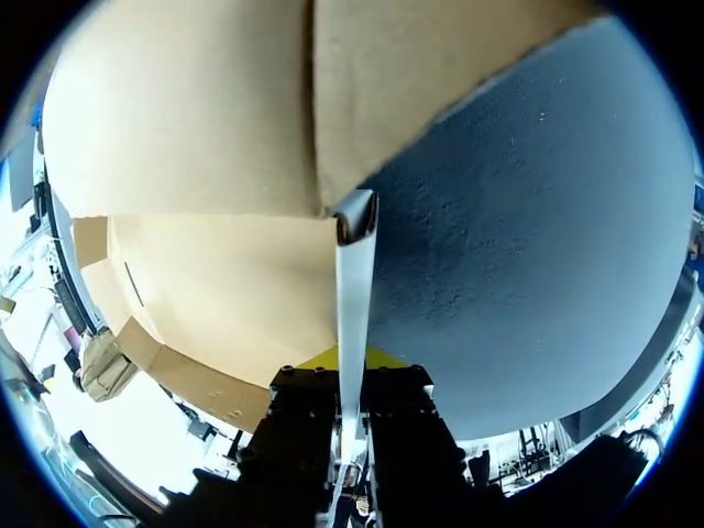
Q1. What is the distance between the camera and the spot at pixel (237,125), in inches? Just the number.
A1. 2.8

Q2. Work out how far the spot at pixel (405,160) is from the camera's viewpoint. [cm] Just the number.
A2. 8.2

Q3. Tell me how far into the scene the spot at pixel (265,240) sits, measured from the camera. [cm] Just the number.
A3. 9.1

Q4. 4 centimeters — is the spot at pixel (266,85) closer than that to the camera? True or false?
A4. False

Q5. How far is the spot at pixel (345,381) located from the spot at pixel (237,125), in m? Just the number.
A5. 0.104

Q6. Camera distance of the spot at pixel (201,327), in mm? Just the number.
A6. 123

